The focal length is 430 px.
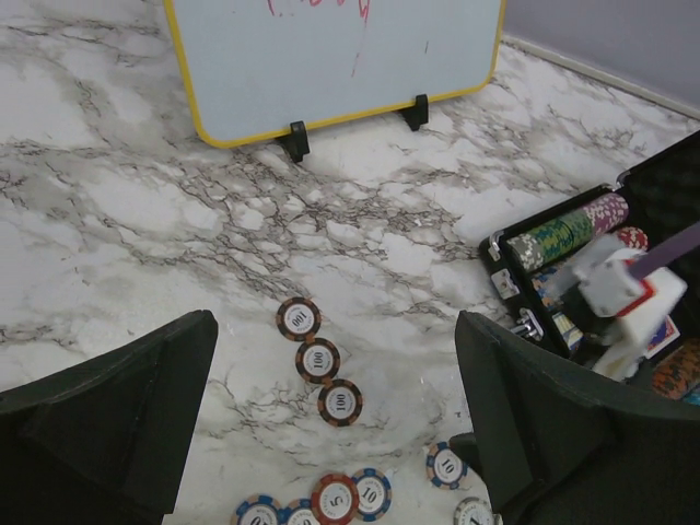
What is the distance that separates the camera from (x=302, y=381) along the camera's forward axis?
36.8 cm

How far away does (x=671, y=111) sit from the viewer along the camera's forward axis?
2.186 ft

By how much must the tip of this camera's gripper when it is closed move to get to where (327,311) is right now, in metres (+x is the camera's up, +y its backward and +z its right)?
(-0.021, -0.245, -0.017)

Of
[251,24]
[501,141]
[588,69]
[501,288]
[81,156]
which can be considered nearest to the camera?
[251,24]

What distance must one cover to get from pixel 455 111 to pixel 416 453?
0.390 meters

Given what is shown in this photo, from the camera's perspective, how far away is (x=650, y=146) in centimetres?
62.1

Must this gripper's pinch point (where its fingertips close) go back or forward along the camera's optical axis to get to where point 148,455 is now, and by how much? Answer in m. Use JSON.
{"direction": "back", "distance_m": 0.049}

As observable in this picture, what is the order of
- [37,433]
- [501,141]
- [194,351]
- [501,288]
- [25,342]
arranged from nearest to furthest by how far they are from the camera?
[37,433], [194,351], [25,342], [501,288], [501,141]

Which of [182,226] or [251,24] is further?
[182,226]

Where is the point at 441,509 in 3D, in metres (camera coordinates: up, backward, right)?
(-0.210, -0.370, 0.076)

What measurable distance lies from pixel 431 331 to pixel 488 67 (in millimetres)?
315

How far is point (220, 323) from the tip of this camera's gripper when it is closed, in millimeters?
239

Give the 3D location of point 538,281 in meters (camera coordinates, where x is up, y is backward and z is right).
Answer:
(-0.014, -0.427, 0.185)

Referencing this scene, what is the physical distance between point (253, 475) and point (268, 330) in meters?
0.115

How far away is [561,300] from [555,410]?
0.142 meters

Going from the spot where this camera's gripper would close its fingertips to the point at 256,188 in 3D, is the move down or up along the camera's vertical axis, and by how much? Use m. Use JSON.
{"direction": "up", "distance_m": 0.095}

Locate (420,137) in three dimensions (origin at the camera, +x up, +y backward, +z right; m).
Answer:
(0.150, -0.492, 0.077)

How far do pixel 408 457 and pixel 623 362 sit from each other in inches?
8.38

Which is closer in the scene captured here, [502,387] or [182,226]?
[502,387]

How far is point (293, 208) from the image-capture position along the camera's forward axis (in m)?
0.415

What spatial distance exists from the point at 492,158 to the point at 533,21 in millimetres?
239

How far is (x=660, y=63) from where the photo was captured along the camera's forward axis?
63.3cm

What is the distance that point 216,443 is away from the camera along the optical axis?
0.333 m

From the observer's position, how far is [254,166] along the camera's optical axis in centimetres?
41.6

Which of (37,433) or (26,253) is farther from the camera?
(26,253)

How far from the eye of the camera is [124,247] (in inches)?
14.04

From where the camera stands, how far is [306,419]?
1.179ft
